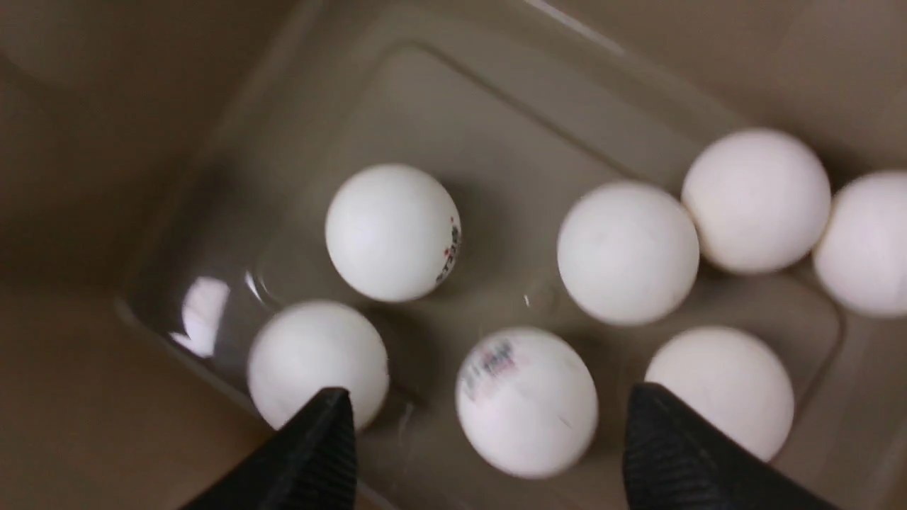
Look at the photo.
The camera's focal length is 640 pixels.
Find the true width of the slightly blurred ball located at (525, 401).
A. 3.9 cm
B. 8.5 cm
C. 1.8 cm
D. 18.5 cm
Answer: A
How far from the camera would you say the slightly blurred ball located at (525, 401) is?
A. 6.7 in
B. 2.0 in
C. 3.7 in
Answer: A
